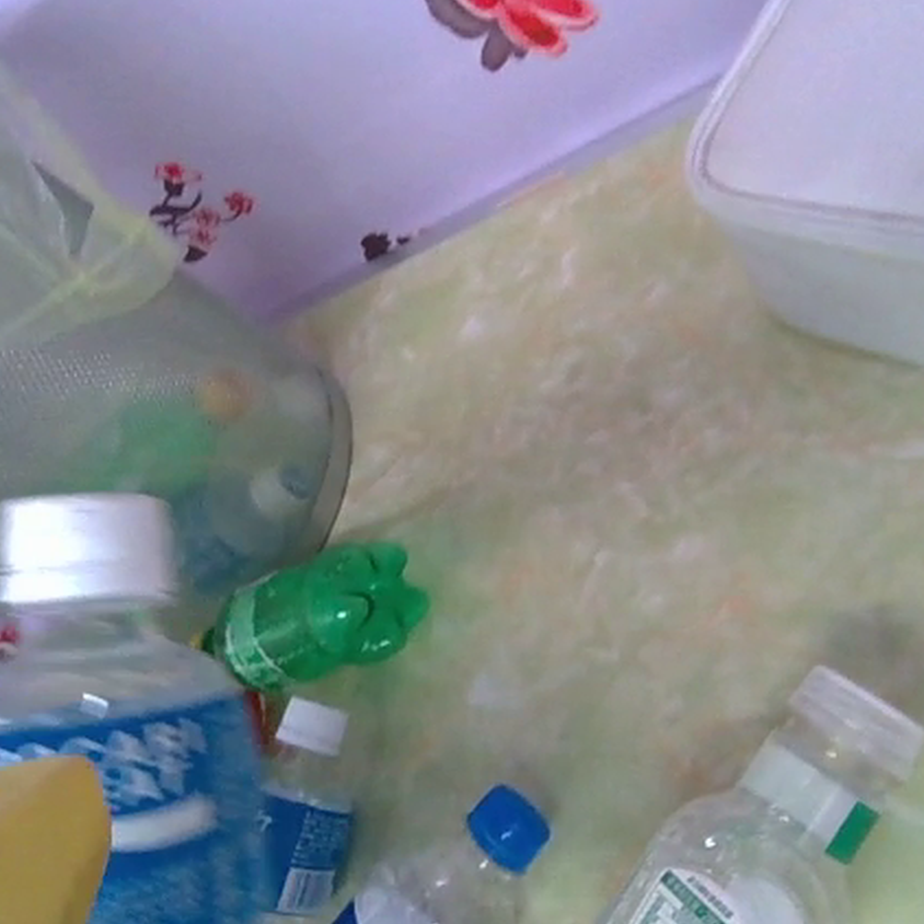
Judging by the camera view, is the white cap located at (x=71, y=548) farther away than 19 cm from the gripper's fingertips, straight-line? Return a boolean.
False

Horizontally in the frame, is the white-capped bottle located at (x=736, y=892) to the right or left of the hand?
Right.

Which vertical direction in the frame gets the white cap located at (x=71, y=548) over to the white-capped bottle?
Down.

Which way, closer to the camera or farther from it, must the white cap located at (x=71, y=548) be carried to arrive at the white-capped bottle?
Farther.

